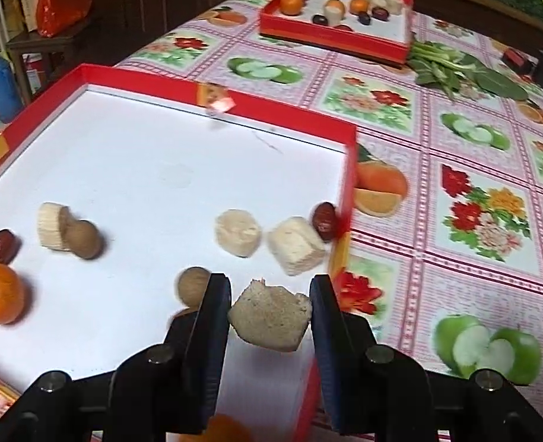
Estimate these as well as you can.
The distance from the camera to the white floor located at [132, 168] is 23.5 cm.
From where the picture was taken, the spot at [13, 323] is about 15.4 cm away.
Of the spot at [62, 27] and the spot at [146, 87], the more remote from the camera is the spot at [62, 27].
Looking through the camera, the spot at [137, 221] is about 20.8 cm away.
Looking through the camera, the spot at [186, 353] is about 8.5 cm away.
The Euclidean distance from the white floor located at [132, 168] to the spot at [135, 272] measures 8.3 cm.
